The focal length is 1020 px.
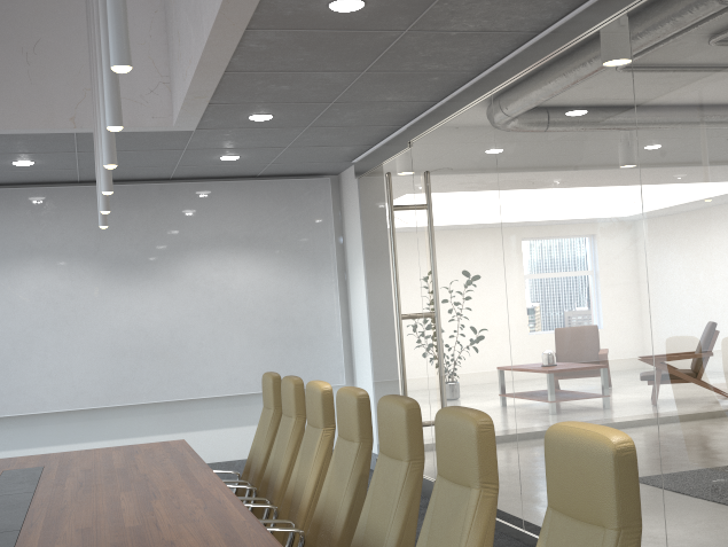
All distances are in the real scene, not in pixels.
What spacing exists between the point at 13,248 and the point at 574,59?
23.6ft

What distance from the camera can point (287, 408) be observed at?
6.61 m

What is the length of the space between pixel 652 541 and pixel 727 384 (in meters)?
1.24

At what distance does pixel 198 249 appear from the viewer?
38.5 feet

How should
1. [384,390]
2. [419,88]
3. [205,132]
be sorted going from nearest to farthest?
[419,88] → [205,132] → [384,390]

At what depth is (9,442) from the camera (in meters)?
11.3

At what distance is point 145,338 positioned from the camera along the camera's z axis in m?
11.5

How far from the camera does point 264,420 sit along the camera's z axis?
7426 millimetres

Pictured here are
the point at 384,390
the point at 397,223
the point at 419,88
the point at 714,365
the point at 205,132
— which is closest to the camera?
the point at 714,365

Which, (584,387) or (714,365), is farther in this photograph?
(584,387)

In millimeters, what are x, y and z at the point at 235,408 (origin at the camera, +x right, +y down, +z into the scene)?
(-1504, 1589, 11926)

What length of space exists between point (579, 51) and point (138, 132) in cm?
428

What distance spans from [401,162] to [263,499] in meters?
4.42

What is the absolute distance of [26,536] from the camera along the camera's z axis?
4514mm

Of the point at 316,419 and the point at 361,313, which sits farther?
the point at 361,313

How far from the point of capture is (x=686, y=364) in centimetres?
525

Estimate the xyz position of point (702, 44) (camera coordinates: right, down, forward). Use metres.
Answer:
(1.66, -1.12, 4.99)

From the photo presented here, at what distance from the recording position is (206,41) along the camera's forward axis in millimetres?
6280

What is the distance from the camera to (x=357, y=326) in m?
12.0

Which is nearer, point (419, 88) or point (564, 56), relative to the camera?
point (564, 56)

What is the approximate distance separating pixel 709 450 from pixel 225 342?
7.45m

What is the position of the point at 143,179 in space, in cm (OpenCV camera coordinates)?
(-249, -106, 1169)

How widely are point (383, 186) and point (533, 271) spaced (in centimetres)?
366
